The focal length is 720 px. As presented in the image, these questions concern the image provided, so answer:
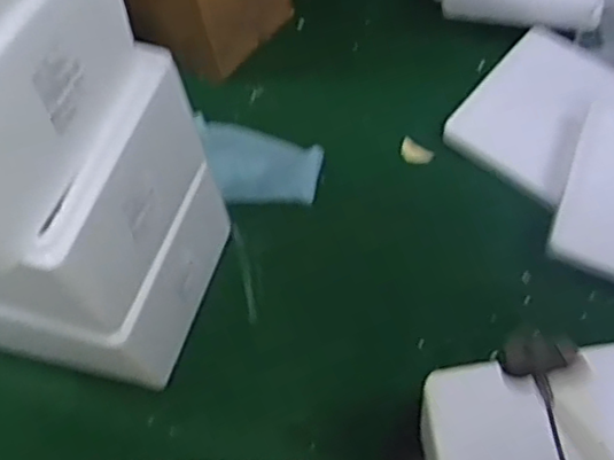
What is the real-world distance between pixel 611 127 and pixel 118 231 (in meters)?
0.718

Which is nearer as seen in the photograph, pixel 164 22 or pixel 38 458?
pixel 38 458

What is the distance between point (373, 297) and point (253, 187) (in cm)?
24.7

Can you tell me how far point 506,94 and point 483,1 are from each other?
6.82 inches

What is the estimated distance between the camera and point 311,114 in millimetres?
1170

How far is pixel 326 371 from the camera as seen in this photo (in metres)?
0.954

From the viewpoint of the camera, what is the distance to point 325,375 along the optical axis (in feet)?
3.118

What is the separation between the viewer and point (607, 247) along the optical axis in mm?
1101

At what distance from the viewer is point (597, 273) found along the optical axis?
96.9cm

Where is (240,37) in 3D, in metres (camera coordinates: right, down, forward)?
(-0.107, -0.320, 1.203)

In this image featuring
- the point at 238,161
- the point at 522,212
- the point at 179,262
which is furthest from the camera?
the point at 238,161

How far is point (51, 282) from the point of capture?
70.4 centimetres

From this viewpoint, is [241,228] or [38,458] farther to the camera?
[241,228]

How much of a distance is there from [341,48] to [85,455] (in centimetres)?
74.6

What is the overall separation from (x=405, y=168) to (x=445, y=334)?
0.273 metres

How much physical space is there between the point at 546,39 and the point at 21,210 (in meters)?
0.849

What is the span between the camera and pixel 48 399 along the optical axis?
1.001 metres

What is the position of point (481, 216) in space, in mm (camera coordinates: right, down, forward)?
(262, -21, 1056)

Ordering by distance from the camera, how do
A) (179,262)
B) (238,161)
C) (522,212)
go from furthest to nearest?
1. (238,161)
2. (522,212)
3. (179,262)

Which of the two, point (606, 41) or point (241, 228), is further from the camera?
point (606, 41)

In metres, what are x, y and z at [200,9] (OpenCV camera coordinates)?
(-0.156, -0.328, 1.087)

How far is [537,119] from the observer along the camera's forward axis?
112.8 centimetres

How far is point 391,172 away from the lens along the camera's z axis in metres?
1.125
